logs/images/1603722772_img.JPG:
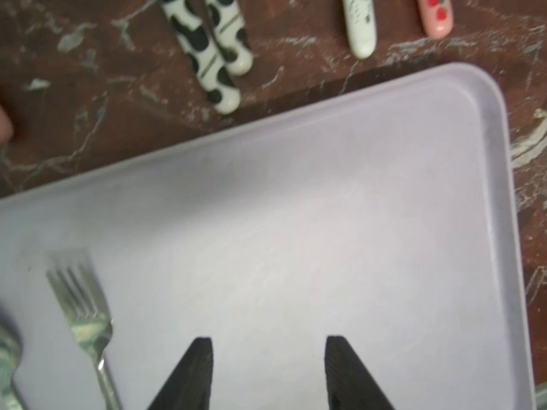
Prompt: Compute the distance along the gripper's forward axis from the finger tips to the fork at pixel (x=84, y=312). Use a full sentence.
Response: The forward offset of the fork at pixel (x=84, y=312) from the gripper's fingertips along the tool axis is 5.6 cm.

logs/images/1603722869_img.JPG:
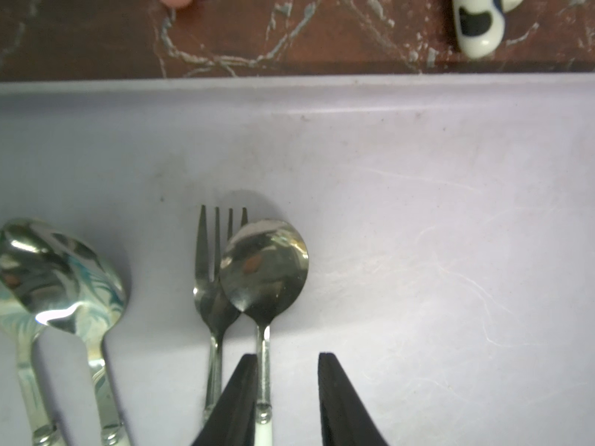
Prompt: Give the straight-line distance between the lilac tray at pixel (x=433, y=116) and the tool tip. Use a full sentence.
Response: The lilac tray at pixel (x=433, y=116) lies roughly 11.4 cm from the fingertips.

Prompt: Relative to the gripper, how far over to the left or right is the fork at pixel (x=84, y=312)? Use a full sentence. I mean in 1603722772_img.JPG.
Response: The left/right gap between the gripper fingers and the fork at pixel (x=84, y=312) measures 10.6 cm to the left.

